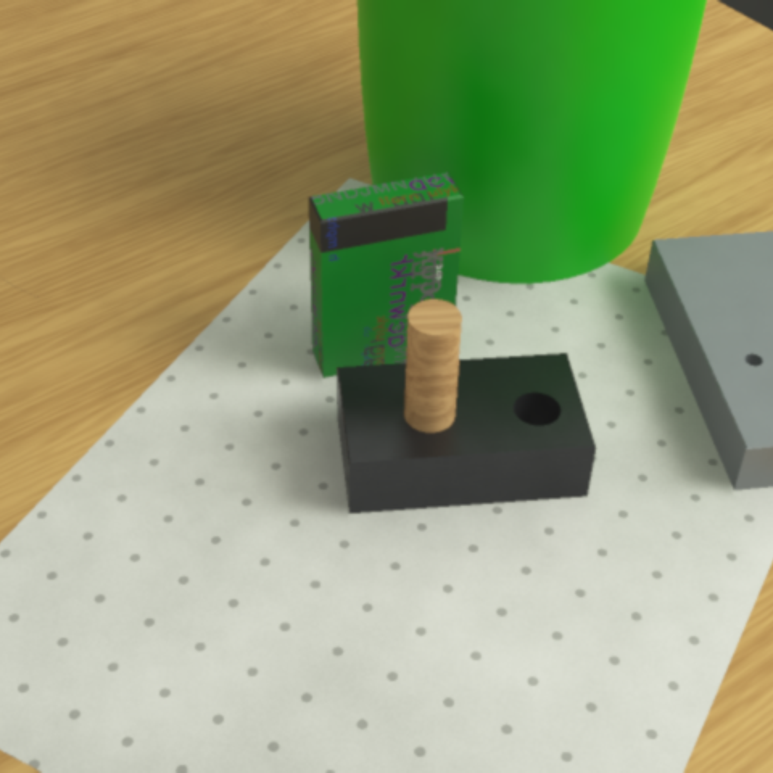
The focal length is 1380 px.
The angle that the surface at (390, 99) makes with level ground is 87 deg.
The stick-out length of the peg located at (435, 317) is 0.04 m.
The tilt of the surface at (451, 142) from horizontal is 86 deg.
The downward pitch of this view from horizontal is 44 deg.
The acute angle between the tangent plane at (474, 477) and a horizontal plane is 90 deg.
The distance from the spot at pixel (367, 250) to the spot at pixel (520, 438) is 0.08 m.
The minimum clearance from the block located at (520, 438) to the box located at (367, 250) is 0.02 m.
